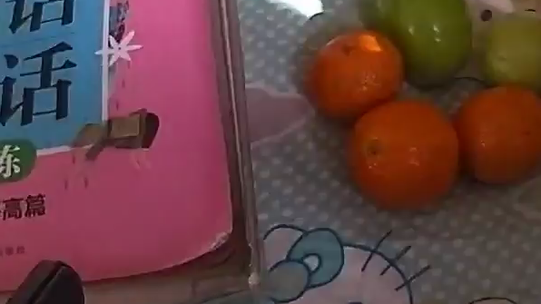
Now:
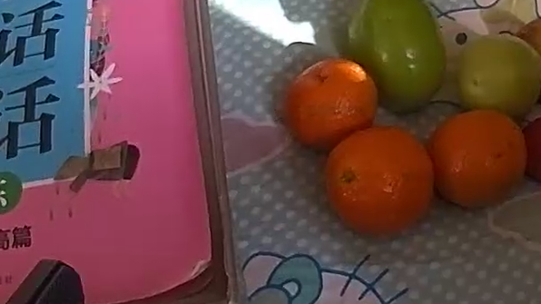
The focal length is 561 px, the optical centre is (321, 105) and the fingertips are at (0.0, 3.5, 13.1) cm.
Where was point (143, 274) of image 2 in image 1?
[160, 246]
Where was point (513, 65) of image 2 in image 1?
[539, 43]
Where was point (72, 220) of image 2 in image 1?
[87, 189]
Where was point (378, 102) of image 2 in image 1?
[404, 76]
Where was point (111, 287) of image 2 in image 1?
[126, 258]
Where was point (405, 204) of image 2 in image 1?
[430, 178]
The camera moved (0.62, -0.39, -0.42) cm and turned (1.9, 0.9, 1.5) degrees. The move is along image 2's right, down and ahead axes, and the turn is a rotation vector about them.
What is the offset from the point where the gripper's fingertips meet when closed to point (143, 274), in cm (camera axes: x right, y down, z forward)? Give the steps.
Same point in image 1: (160, 246)
Lens distortion: too large to triangulate
Depth ≈ 18.9 cm
Right of the camera ≈ -6.4 cm
Down from the camera ≈ 6.1 cm
From the fingertips = (right, down, depth) - fingertips = (-6.4, 6.1, 18.9) - (0.0, 3.5, 13.1) = (-6.4, 2.6, 5.8) cm
Is that point where the fingertips would close? no
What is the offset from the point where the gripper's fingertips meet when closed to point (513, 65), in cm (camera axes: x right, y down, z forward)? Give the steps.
Same point in image 1: (539, 43)
Lens distortion: too large to triangulate
Depth ≈ 22.7 cm
Right of the camera ≈ 8.1 cm
Down from the camera ≈ -1.7 cm
From the fingertips = (right, down, depth) - fingertips = (8.1, -1.7, 22.7) - (0.0, 3.5, 13.1) = (8.1, -5.2, 9.6) cm
Is that point where the fingertips would close? no
